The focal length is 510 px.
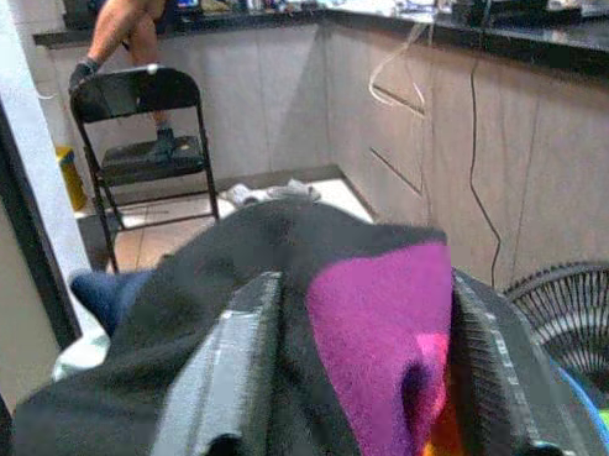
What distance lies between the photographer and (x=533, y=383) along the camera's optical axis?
70 millimetres

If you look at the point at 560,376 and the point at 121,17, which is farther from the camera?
the point at 121,17

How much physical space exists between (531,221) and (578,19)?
0.566 meters

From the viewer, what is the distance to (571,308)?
1.991 ft

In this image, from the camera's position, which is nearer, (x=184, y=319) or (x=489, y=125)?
(x=184, y=319)

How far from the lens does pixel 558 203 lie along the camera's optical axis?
0.895 metres

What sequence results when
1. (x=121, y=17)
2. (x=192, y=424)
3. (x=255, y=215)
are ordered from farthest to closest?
(x=121, y=17), (x=255, y=215), (x=192, y=424)

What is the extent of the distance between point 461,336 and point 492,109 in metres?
1.063

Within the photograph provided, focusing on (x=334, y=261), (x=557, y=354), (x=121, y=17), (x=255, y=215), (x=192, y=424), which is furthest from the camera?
(x=121, y=17)

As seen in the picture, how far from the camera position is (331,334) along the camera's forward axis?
0.087 metres

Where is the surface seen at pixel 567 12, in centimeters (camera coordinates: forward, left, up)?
(117.1, -60.9, 49.9)

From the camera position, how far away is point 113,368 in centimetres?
11.5

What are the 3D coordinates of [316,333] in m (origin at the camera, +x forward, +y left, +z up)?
(0.090, -0.002, -0.019)

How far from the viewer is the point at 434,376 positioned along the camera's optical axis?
0.081 m

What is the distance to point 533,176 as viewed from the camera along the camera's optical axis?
0.951m

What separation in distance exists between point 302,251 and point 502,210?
1.022m

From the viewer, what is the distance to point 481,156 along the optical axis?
1106mm

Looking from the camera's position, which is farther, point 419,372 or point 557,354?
point 557,354

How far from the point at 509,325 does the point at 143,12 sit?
1.686 metres

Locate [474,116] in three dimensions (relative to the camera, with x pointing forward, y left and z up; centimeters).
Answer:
(111.0, -37.4, 24.4)

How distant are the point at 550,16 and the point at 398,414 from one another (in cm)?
131.1

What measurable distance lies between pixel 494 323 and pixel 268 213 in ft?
0.268

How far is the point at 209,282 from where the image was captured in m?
0.127
